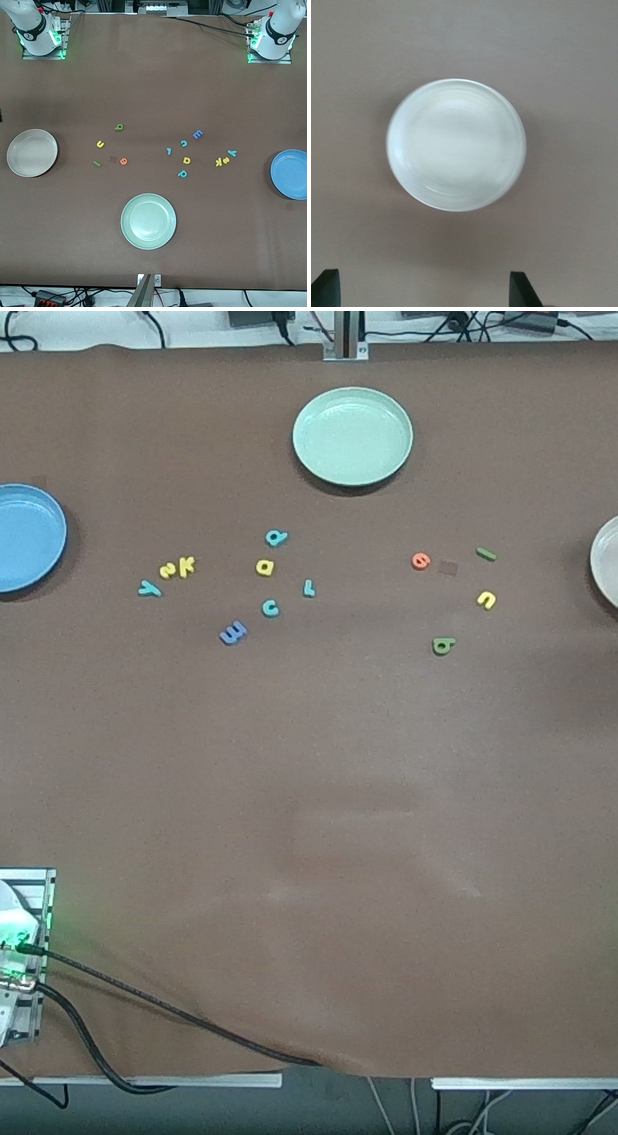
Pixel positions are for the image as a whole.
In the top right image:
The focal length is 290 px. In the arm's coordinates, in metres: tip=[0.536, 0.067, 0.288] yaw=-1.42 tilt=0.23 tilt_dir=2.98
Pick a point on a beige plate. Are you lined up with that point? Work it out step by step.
Beige plate: pixel (456, 144)
Going straight down, the gripper lands at: (451, 149)
Error right in the image ≈ 0.008 m
Error up in the image ≈ 0.008 m
Image right, in the arm's axes = (cos(yaw), sin(yaw)) = (cos(-1.42), sin(-1.42)) = (0.150, -0.989)
Image up, in the arm's axes = (-sin(yaw), cos(yaw)) = (0.989, 0.150)
Move = error right × image right + error up × image up = 0.008 × (0.150, -0.989) + 0.008 × (0.989, 0.150) = (0.009, -0.007) m
Goal = tip + move = (0.536, 0.067) + (0.009, -0.007) = (0.545, 0.060) m
Distance to move = √(0.009² + (-0.007)²) = 0.011 m
Lined up (within 0.02 m)? 0.011 < 0.02, so yes
